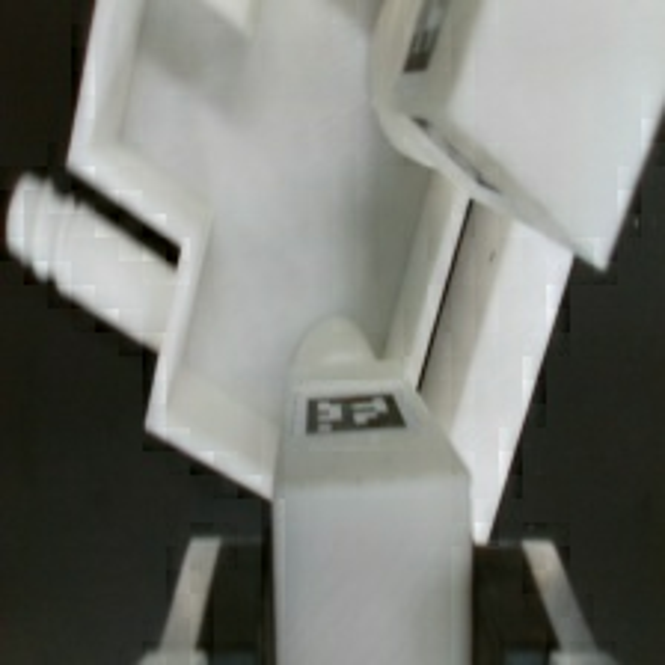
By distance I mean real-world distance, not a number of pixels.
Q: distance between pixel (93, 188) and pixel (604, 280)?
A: roughly 177 mm
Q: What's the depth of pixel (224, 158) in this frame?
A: roughly 150 mm
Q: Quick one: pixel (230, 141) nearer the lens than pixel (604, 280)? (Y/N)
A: Y
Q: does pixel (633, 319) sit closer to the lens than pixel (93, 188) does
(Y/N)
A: N
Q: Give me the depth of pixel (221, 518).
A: roughly 171 mm
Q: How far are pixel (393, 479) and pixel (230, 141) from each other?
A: roughly 101 mm
